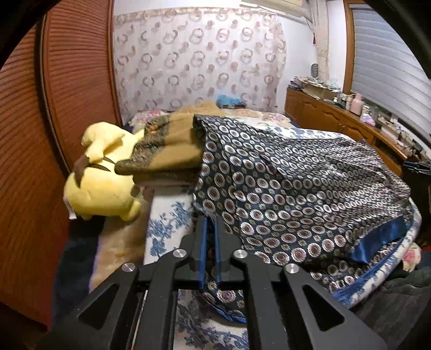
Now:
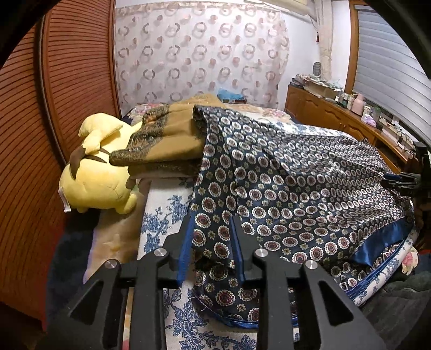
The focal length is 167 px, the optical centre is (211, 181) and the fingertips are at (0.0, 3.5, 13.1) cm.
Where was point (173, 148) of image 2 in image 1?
[175, 157]
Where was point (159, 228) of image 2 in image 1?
[164, 233]
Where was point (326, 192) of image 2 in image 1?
[322, 195]
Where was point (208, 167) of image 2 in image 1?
[208, 173]
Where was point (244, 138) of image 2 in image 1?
[241, 145]
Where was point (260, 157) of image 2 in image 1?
[257, 162]
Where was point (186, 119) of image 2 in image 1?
[186, 128]
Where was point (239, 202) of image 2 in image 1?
[237, 205]
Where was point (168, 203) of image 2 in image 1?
[171, 210]
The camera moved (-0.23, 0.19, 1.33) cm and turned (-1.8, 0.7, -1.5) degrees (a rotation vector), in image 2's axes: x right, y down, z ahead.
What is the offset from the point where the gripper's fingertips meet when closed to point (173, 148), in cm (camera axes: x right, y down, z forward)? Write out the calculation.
Match in image 1: (175, 157)
Lens distortion: small
Without the rotation = (175, 157) rotated by (1.8, -0.7, 1.5) degrees = (173, 151)
Shift in y = 151 - 148 = 3 px, too small to triangulate
Depth by eye: about 21.1 cm
Right of the camera = (x - centre x) * depth / focal length = (173 - 211) * 21.1 / 167 = -4.8 cm
Down from the camera = (y - centre y) * depth / focal length = (148 - 181) * 21.1 / 167 = -4.2 cm
Offset = (right, down, depth) - fingertips = (-4.8, -4.2, 21.1) - (0.0, 3.5, 13.1) = (-4.8, -7.7, 8.0) cm
Between the fingers? no
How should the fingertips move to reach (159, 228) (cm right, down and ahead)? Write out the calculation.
Match in image 1: (164, 233)
Lens distortion: small
Without the rotation = (164, 233) rotated by (1.8, -0.7, 1.5) degrees = (161, 226)
Shift in x = 161 - 159 = 2 px, too small to triangulate
Depth by eye: about 17.3 cm
Right of the camera: about -5.7 cm
Down from the camera: about 5.2 cm
Offset = (right, down, depth) - fingertips = (-5.7, 5.2, 17.3) - (0.0, 3.5, 13.1) = (-5.7, 1.7, 4.2) cm
Between the fingers? no
